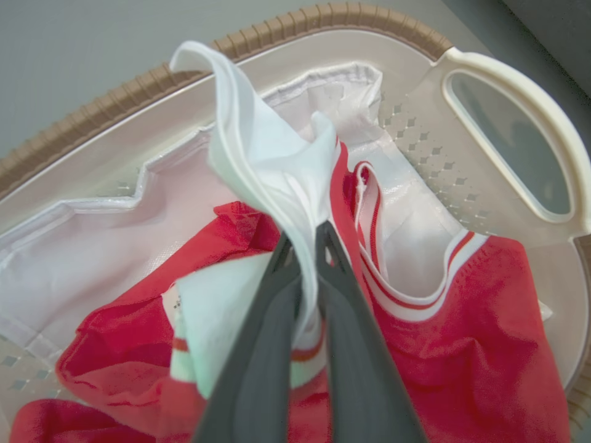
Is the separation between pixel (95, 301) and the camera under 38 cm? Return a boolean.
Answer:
true
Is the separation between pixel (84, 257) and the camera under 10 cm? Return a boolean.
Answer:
false
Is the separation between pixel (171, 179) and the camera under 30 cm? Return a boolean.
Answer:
true
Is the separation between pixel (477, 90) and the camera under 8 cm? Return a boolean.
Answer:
false
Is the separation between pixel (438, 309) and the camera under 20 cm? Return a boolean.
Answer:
true
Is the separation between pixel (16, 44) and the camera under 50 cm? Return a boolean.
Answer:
true
